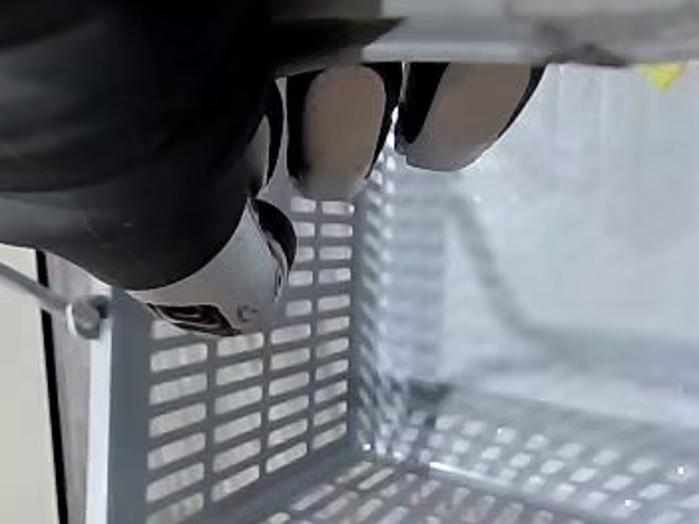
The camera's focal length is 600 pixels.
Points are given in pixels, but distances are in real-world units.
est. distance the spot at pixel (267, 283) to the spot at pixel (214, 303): 10 mm
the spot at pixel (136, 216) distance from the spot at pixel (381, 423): 338 mm
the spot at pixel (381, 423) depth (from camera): 385 mm
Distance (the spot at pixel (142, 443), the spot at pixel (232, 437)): 58 mm
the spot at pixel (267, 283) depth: 101 mm
